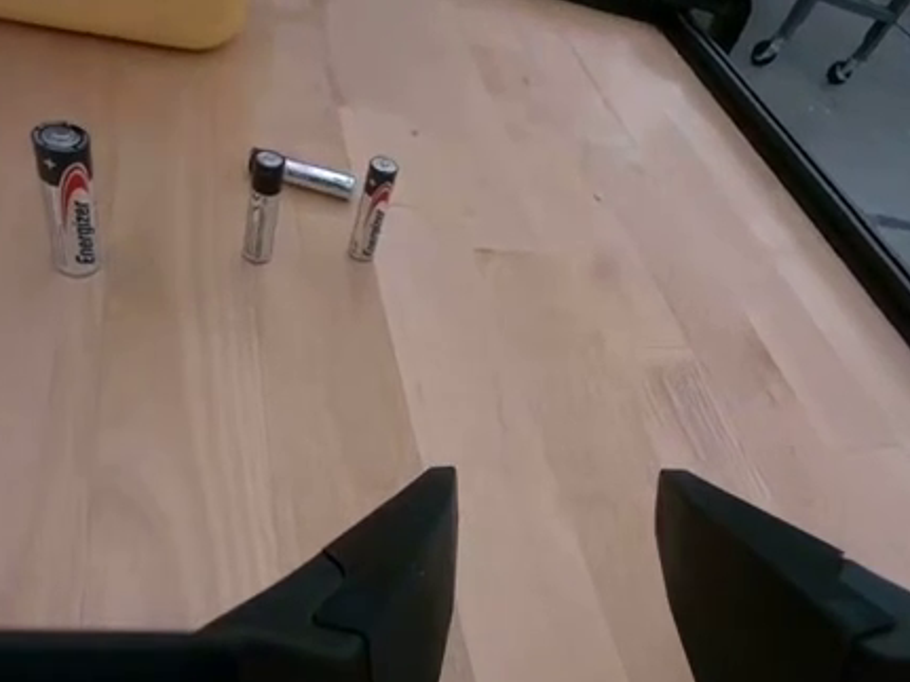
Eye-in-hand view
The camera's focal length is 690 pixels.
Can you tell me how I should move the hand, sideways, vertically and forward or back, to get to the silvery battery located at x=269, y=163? left by 8 centimetres, then up by 4 centimetres, then forward by 13 centimetres
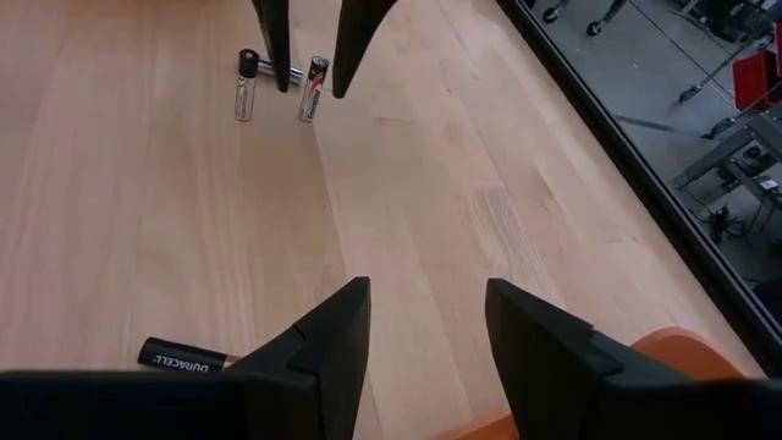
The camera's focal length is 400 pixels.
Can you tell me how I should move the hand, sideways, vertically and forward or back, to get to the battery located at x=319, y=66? left by 5 centimetres, then up by 6 centimetres, then forward by 14 centimetres
